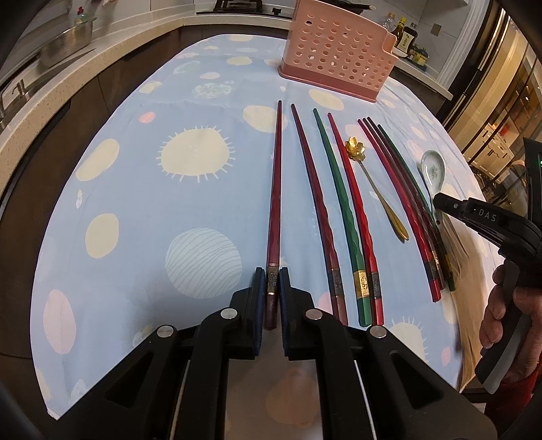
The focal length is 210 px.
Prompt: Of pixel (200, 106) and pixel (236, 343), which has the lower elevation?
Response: It's pixel (200, 106).

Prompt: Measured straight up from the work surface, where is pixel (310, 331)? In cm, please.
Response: It's 4.8 centimetres up.

